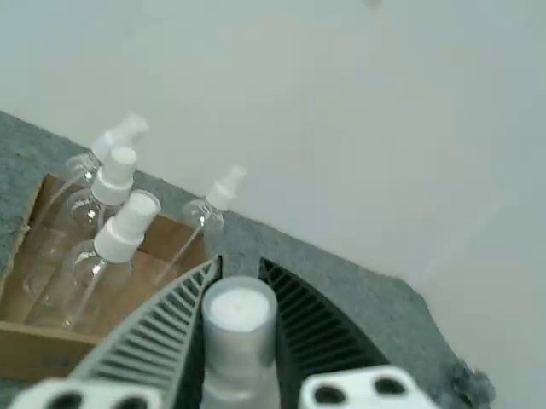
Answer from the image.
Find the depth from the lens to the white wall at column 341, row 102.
52.9 cm.
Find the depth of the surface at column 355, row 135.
56.7 cm.
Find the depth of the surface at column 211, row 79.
47.6 cm.
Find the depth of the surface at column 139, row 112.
48.6 cm.
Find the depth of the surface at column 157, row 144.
51.4 cm.
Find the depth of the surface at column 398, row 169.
62.0 cm.
